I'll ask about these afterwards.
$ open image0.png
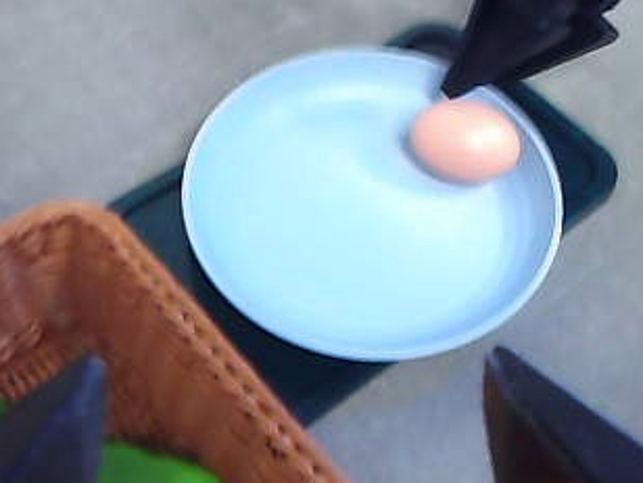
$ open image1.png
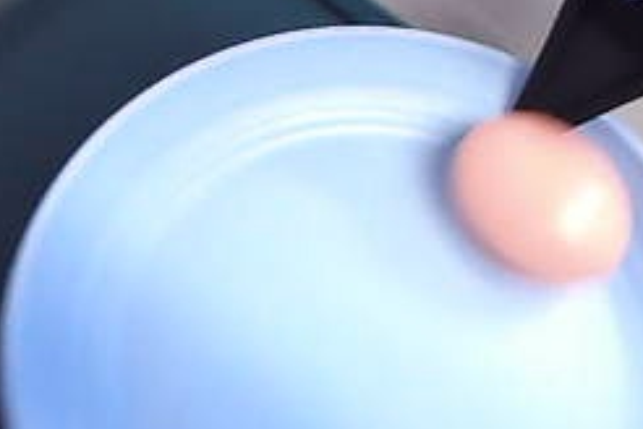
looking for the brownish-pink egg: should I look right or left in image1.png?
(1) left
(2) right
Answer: (2)
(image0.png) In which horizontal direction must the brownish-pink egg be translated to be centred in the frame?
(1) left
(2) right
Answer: (1)
